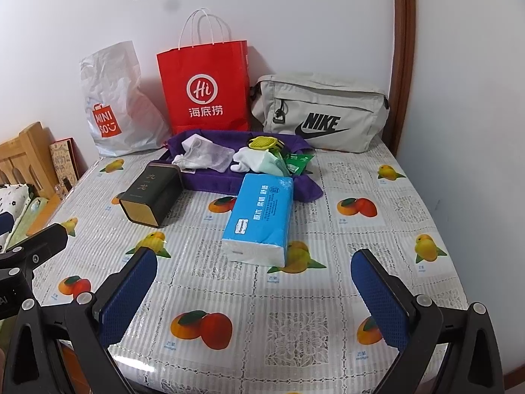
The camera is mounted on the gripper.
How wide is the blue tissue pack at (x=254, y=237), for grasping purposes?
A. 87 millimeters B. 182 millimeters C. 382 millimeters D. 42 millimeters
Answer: A
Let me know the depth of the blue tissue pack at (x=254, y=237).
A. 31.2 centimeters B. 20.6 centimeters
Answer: A
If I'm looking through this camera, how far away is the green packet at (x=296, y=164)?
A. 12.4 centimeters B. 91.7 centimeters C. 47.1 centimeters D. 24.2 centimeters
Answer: C
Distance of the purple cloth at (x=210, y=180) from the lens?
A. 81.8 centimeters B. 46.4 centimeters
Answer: B
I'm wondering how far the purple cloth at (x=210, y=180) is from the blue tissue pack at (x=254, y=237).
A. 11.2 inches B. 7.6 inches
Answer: B
